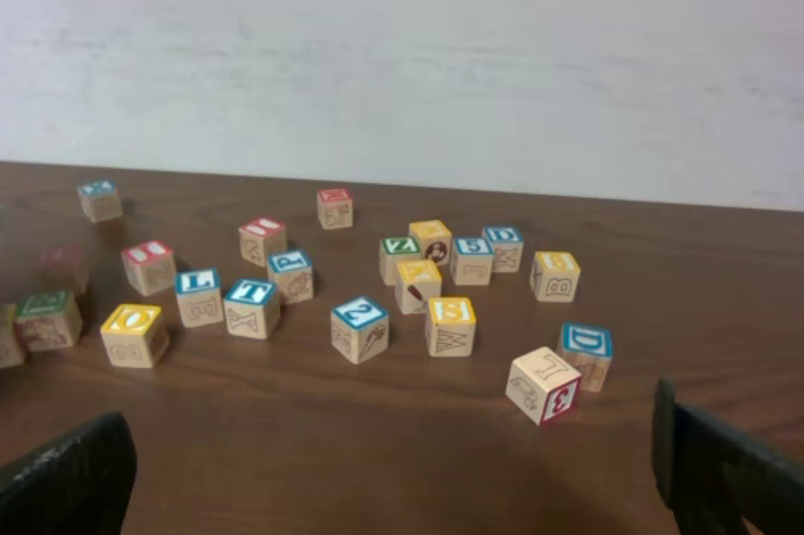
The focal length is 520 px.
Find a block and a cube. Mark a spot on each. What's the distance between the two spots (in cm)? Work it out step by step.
Block: pixel (542, 390), depth ≈ 29.4 cm
Cube: pixel (134, 330), depth ≈ 32.5 cm
Gap across the image ≈ 25.0 cm
Depth gap = 32.5 - 29.4 = 3.1 cm
Straight-line distance = √(gap across the image² + depth gap²) = √(25.0² + 3.1²) = 25.2 cm
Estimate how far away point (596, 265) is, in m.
0.465
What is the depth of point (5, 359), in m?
0.332
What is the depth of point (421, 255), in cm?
41.4
